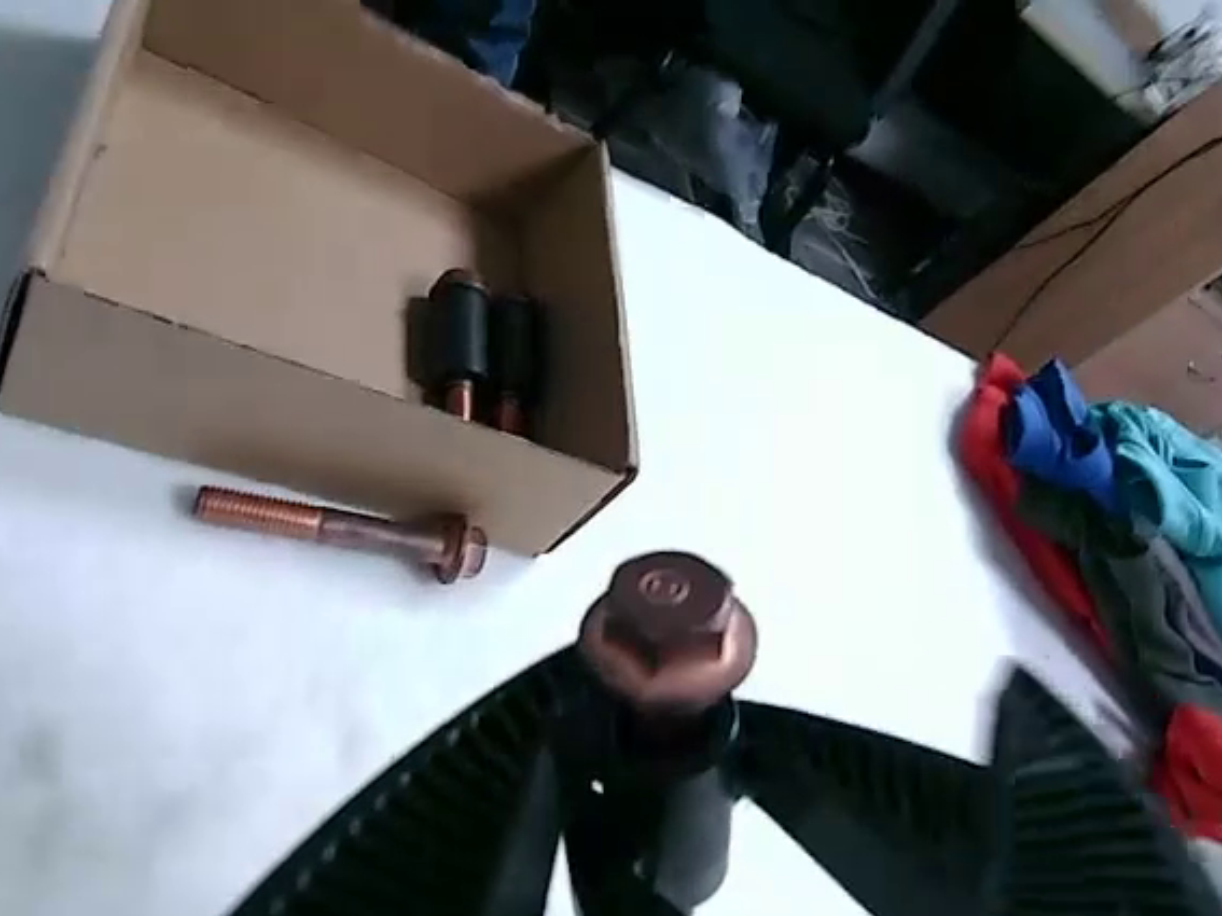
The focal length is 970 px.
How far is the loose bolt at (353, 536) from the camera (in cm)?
24.7
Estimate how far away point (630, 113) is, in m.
1.859
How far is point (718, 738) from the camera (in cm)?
11.7
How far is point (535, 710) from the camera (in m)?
0.116
